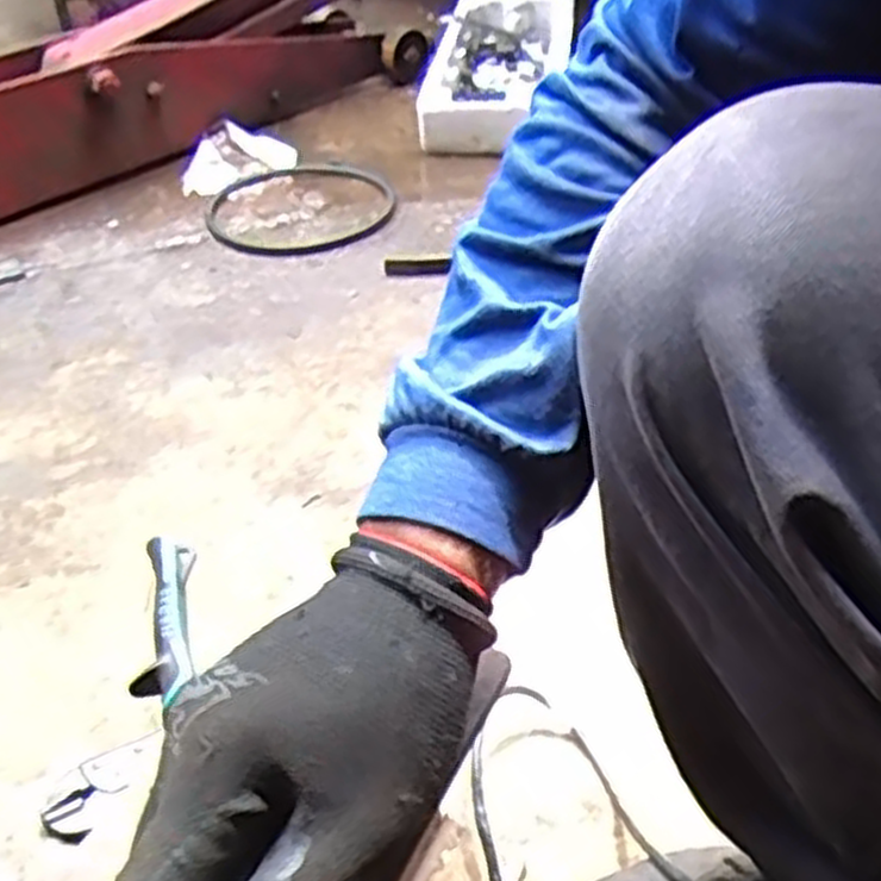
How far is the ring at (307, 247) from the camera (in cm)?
138.9
